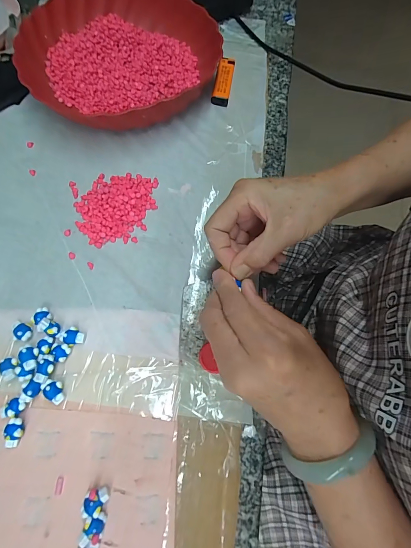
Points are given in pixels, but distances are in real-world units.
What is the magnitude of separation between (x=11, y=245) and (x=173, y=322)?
0.19m

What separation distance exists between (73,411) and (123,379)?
48 mm

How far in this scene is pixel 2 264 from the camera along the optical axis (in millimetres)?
294

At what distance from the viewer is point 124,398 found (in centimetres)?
26.5

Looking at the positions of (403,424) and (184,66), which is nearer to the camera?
(403,424)

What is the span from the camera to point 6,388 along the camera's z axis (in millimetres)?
263

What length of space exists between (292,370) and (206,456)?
0.446ft

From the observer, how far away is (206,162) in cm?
34.7

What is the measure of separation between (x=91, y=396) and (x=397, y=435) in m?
0.23

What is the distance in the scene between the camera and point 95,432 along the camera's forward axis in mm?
256

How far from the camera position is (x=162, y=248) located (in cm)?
31.3

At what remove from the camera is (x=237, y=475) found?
261 mm

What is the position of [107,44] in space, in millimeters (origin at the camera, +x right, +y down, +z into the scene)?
(-139, -325, 386)

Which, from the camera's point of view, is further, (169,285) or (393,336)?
(169,285)

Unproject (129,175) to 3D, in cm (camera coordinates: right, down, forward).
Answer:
(-9.0, -11.5, 32.9)

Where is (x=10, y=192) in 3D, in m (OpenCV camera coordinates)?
(-0.222, -0.093, 0.321)

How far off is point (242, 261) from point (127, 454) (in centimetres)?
18.7

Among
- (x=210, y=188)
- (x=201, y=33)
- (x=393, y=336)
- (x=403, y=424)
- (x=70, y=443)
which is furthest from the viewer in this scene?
(x=201, y=33)

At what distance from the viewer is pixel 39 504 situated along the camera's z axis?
241mm

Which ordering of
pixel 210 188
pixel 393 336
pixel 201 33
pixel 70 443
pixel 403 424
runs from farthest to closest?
pixel 201 33 → pixel 210 188 → pixel 70 443 → pixel 393 336 → pixel 403 424

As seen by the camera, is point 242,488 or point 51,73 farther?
point 51,73

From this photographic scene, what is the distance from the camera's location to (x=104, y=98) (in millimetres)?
355

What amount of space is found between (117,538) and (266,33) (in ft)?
2.14
